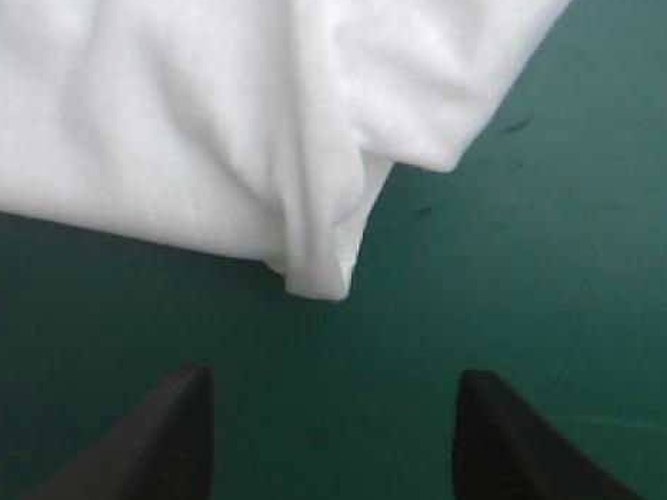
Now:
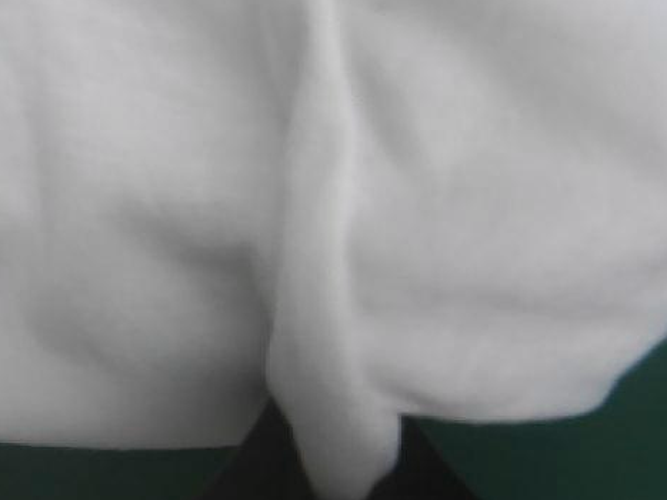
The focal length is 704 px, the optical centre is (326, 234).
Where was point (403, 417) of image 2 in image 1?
on the gripper
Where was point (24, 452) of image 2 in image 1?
[50, 233]
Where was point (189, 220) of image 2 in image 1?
[200, 76]
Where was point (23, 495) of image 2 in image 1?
[39, 270]
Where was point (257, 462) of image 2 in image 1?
on the gripper
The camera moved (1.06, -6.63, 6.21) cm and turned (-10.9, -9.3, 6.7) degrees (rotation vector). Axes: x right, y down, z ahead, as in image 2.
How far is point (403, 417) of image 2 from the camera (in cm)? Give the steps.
Match in image 1: it moves with the camera, so can't triangulate
Depth by eye ~ 10.1 cm
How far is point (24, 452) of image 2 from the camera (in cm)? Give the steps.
Match in image 1: (50, 233)
Lens distortion: small
With the camera's turn undone = (50, 233) rotated by (10.9, 9.3, -6.7) degrees = (166, 126)
Shift in y = 126 - 452 = -326 px
Pixels from centre = 126 - 234 = -108 px
Depth = (focal length * move down - pixels from centre * move ahead) / shift = (704 * (-6.63) - (-108) * 6.21) / (-326) = (-4667.52 - (-670.68)) / (-326) = -3996.84 / (-326) = 12.3 cm
